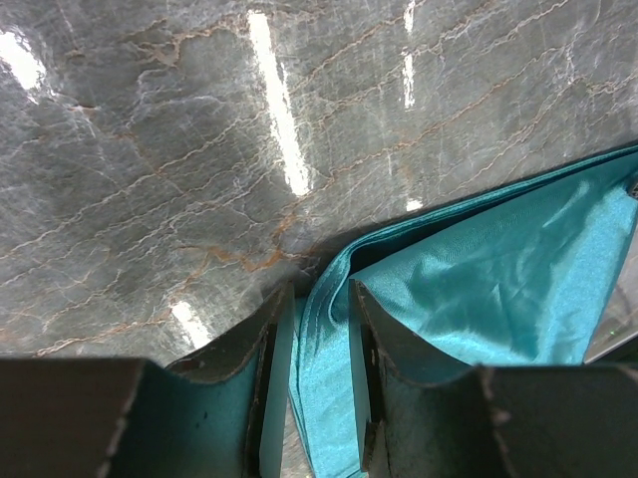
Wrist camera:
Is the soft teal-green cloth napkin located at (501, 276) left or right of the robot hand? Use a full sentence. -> Compared with the jaws, the soft teal-green cloth napkin is off to the right.
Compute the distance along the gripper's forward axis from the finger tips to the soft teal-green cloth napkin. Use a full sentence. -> The approach-axis offset between the TCP and the soft teal-green cloth napkin is 5.0 centimetres.
